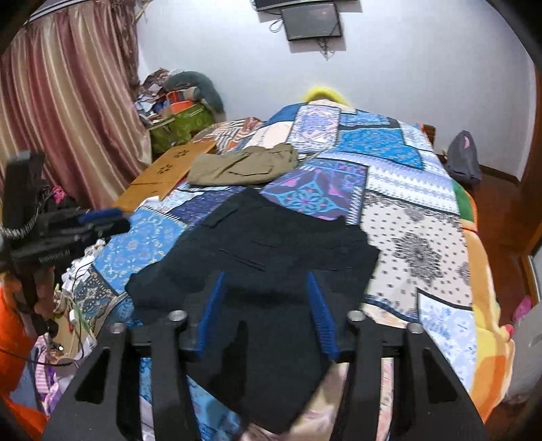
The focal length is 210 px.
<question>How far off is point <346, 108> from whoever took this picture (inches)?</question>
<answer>29.2 inches</answer>
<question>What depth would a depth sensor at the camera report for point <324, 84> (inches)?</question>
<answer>49.8 inches</answer>
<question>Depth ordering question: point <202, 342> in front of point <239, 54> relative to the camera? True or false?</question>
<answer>True</answer>
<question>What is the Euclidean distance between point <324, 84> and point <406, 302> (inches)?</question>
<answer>62.5 inches</answer>
